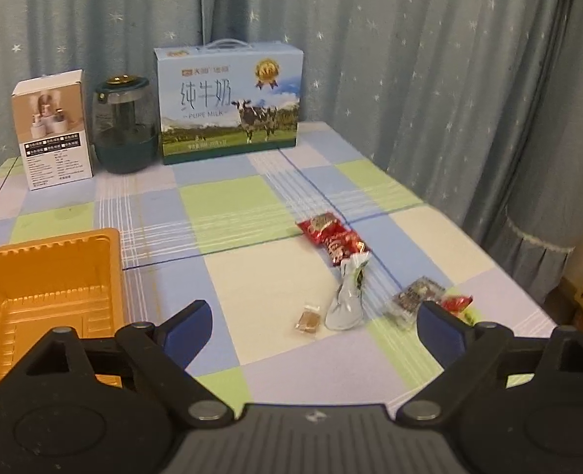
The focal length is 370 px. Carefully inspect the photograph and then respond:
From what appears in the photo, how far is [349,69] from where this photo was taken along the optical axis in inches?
35.45

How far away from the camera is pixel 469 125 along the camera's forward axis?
3.720 feet

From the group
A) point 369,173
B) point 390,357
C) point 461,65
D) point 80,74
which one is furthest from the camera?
point 461,65

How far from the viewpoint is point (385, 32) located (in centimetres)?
84.0

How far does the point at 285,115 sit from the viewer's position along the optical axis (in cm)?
69.3

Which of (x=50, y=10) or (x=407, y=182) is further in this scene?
(x=407, y=182)

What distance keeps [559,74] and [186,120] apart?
48.15 inches

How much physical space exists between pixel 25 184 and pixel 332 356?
0.63 m

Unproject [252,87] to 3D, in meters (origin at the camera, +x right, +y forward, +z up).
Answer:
(-0.075, 0.633, 0.275)

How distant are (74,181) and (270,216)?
0.38m

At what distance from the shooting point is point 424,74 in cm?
104.3

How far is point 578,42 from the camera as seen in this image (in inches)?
31.45

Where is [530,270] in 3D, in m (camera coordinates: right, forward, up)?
(0.985, 1.277, -0.152)

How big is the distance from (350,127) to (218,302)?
75.9 centimetres

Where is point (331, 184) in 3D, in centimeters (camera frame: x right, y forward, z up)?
(7.0, 63.4, 9.3)

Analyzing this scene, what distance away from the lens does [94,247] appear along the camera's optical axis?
1.266 feet

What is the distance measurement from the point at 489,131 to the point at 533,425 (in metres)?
1.31

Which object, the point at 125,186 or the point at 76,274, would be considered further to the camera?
the point at 125,186

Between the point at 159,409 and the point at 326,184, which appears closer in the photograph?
the point at 159,409

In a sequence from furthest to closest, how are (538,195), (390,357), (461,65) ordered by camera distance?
(538,195) → (461,65) → (390,357)

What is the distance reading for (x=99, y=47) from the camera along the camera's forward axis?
67.9 centimetres

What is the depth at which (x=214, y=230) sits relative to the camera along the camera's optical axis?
0.51 metres

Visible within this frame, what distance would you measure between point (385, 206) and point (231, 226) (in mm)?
253
